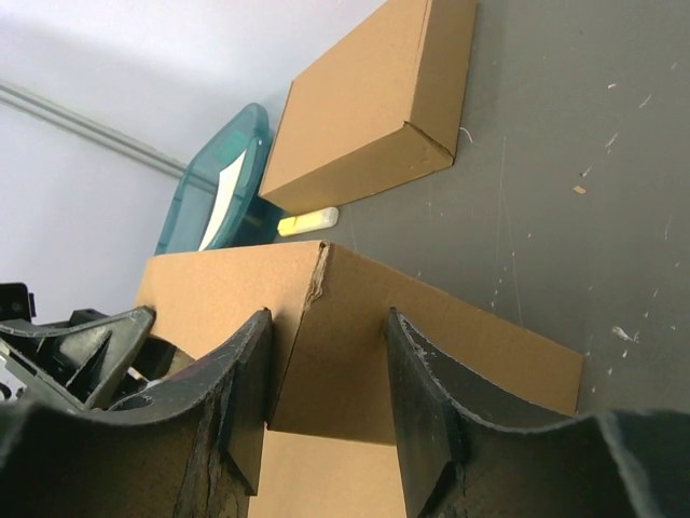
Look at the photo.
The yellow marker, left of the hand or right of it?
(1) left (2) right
(1)
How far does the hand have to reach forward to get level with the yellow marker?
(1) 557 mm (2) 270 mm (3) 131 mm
(2)
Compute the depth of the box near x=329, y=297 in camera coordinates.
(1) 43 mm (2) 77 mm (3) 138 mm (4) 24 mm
(3)
